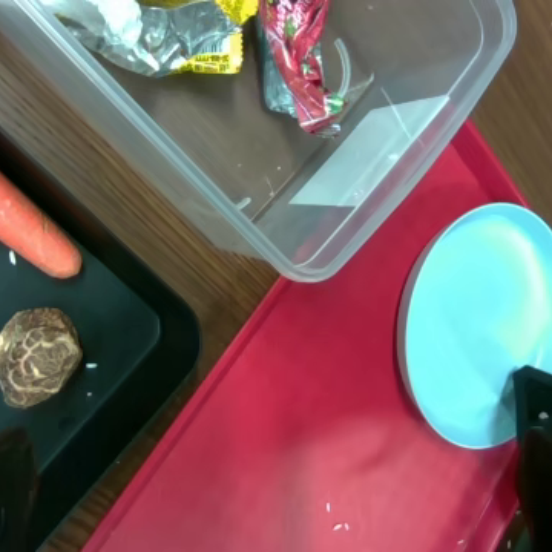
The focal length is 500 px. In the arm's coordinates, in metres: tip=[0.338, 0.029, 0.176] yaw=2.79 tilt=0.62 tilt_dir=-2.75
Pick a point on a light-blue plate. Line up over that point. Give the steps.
Light-blue plate: at (485, 315)
Spot straight below the gripper: (111, 322)
Gap right in the picture ≈ 0.283 m
Gap up in the picture ≈ -0.010 m
Picture right, in the arm's axes = (cos(yaw), sin(yaw)) = (cos(2.79), sin(2.79)) = (-0.939, 0.344)
Picture up, in the arm's axes = (-sin(yaw), cos(yaw)) = (-0.344, -0.939)
Move = gap right × picture right + gap up × picture up = 0.283 × (-0.939, 0.344) + (-0.010) × (-0.344, -0.939) = (-0.262, 0.107) m
New position = tip + move = (0.338, 0.029) + (-0.262, 0.107) = (0.076, 0.136) m
Distance to move = √((-0.262)² + 0.107²) = 0.283 m
Lined up before moving (within 0.02 m)? 0.283 ≥ 0.02, so no
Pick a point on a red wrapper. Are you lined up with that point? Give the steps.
Red wrapper: at (318, 106)
Spot straight below the gripper: (111, 322)
Gap right in the picture ≈ 0.107 m
Gap up in the picture ≈ 0.120 m
Picture right, in the arm's axes = (cos(yaw), sin(yaw)) = (cos(2.79), sin(2.79)) = (-0.939, 0.344)
Picture up, in the arm's axes = (-sin(yaw), cos(yaw)) = (-0.344, -0.939)
Move = gap right × picture right + gap up × picture up = 0.107 × (-0.939, 0.344) + 0.120 × (-0.344, -0.939) = (-0.142, -0.076) m
New position = tip + move = (0.338, 0.029) + (-0.142, -0.076) = (0.196, -0.047) m
Distance to move = √((-0.142)² + (-0.076)²) = 0.161 m
Lined up (within 0.02 m)? 0.161 ≥ 0.02, so no
